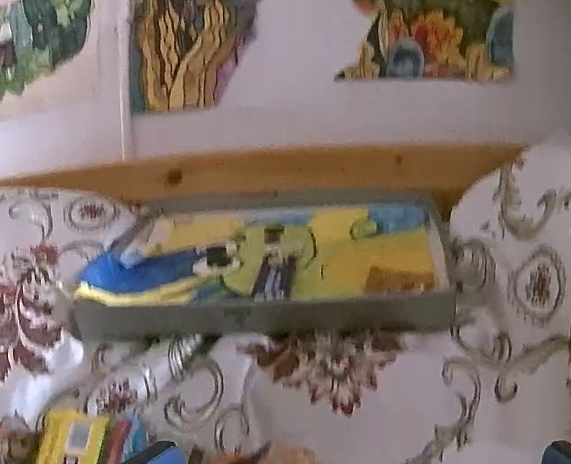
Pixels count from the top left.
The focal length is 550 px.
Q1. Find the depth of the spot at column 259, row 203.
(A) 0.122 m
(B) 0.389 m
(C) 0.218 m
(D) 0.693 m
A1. (D) 0.693 m

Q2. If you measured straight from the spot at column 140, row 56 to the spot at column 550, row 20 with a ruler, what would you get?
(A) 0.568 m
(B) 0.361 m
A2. (A) 0.568 m

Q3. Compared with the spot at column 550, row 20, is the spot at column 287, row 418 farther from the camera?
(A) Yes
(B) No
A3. (B) No

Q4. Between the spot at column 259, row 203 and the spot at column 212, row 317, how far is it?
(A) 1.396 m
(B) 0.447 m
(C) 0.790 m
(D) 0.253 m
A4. (D) 0.253 m

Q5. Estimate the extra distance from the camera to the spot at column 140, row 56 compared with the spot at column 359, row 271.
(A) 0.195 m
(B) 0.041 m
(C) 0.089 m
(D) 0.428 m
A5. (A) 0.195 m

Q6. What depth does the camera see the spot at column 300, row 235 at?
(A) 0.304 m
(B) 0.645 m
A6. (B) 0.645 m

